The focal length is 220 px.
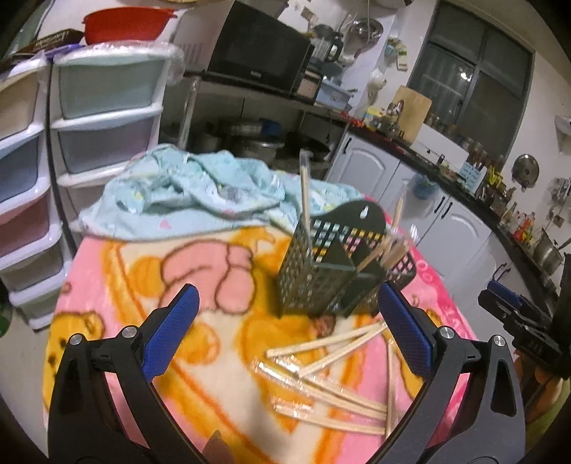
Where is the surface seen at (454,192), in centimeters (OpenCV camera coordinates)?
(108.0, -21.9, 109.1)

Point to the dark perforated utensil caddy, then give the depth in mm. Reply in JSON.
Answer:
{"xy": [321, 264], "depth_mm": 230}

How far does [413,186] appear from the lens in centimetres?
121.5

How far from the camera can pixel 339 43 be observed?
781 mm

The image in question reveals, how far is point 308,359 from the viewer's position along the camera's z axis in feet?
0.785

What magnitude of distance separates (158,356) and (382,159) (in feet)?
5.009

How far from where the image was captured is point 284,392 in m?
0.197

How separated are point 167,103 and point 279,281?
2.928 feet

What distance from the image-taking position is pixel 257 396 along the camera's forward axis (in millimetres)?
185

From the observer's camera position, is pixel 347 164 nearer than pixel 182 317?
No

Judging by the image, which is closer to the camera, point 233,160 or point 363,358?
point 363,358

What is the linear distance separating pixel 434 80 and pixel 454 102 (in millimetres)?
285

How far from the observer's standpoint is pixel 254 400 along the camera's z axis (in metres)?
0.180

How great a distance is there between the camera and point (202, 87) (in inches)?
19.04

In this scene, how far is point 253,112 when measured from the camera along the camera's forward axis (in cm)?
115.9

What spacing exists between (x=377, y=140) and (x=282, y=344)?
1421 mm

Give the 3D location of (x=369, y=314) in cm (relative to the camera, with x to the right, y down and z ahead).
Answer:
(14.0, 14.6, 33.0)

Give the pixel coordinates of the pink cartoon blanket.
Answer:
(178,286)

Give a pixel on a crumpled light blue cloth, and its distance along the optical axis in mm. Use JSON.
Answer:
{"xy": [186, 193], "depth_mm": 363}
